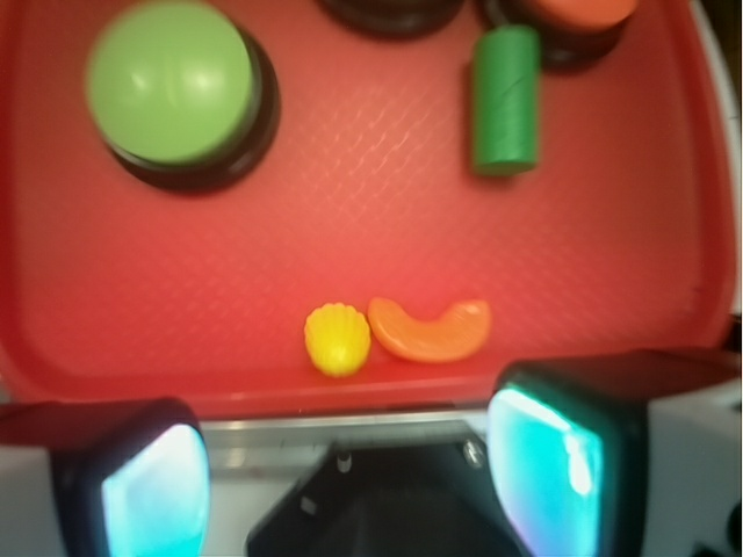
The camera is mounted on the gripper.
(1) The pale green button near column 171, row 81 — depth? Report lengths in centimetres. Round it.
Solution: 15 cm, roughly.
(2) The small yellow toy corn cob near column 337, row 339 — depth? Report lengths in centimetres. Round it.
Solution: 16 cm, roughly.
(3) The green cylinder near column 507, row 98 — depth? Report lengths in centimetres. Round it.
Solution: 16 cm, roughly.
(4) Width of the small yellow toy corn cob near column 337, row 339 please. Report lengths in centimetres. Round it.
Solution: Around 3 cm, I'd say.
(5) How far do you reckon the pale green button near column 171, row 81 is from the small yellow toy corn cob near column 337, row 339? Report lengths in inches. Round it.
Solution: Around 5 in.
